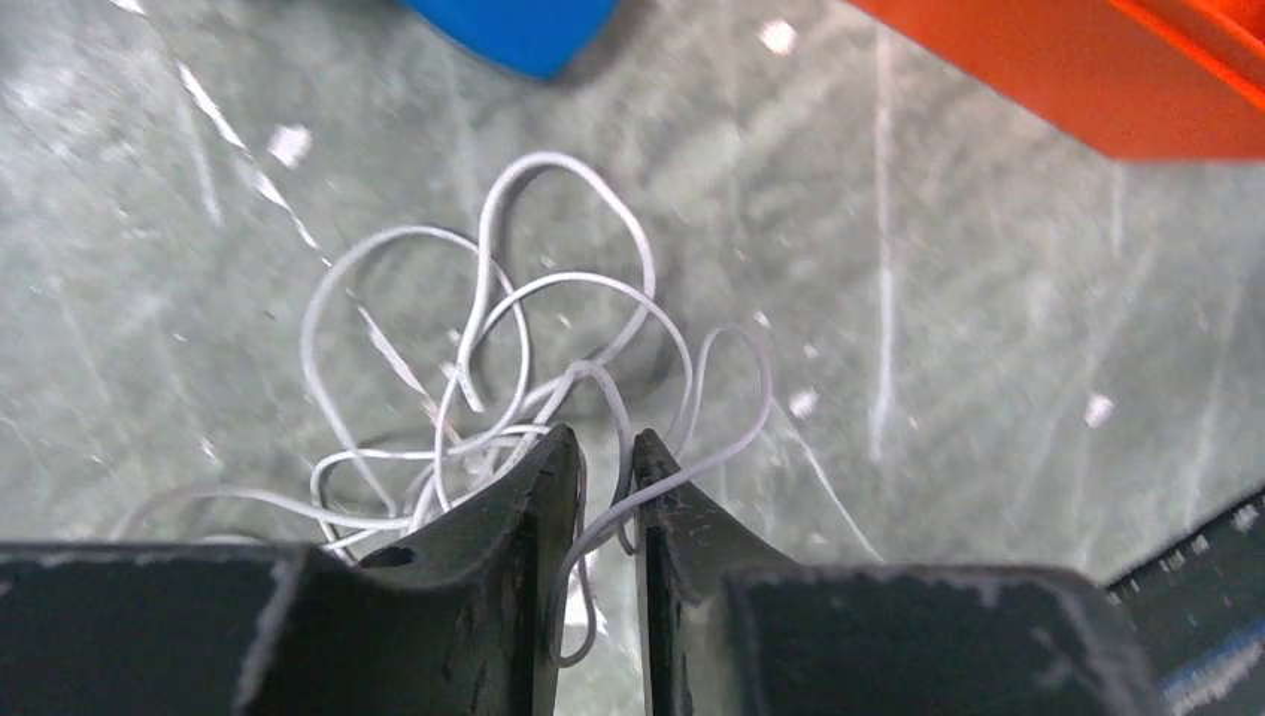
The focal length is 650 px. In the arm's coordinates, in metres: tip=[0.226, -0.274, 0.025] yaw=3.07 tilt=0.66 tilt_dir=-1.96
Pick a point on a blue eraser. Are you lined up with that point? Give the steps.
Blue eraser: at (528, 33)
Spot straight below the gripper: (589, 408)
Gap right in the picture ≈ -0.015 m
Gap up in the picture ≈ 0.084 m
Picture right, in the arm's axes = (cos(yaw), sin(yaw)) = (cos(3.07), sin(3.07)) = (-0.997, 0.072)
Picture up, in the arm's axes = (-sin(yaw), cos(yaw)) = (-0.072, -0.997)
Move = gap right * picture right + gap up * picture up = -0.015 * (-0.997, 0.072) + 0.084 * (-0.072, -0.997) = (0.009, -0.085) m
Goal = tip + move = (0.226, -0.274) + (0.009, -0.085) = (0.235, -0.359) m
Distance to move = sqrt(0.009^2 + (-0.085)^2) = 0.085 m
Lined up (within 0.02 m)? 0.085 >= 0.02, so no
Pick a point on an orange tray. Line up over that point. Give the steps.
Orange tray: at (1140, 70)
Spot straight below the gripper: (589, 408)
Gap right in the picture ≈ 0.106 m
Gap up in the picture ≈ 0.081 m
Picture right, in the arm's axes = (cos(yaw), sin(yaw)) = (cos(3.07), sin(3.07)) = (-0.997, 0.072)
Picture up, in the arm's axes = (-sin(yaw), cos(yaw)) = (-0.072, -0.997)
Move = gap right * picture right + gap up * picture up = 0.106 * (-0.997, 0.072) + 0.081 * (-0.072, -0.997) = (-0.112, -0.073) m
Goal = tip + move = (0.226, -0.274) + (-0.112, -0.073) = (0.114, -0.347) m
Distance to move = sqrt((-0.112)^2 + (-0.073)^2) = 0.134 m
Lined up to begin with (within 0.02 m)? 0.134 >= 0.02, so no
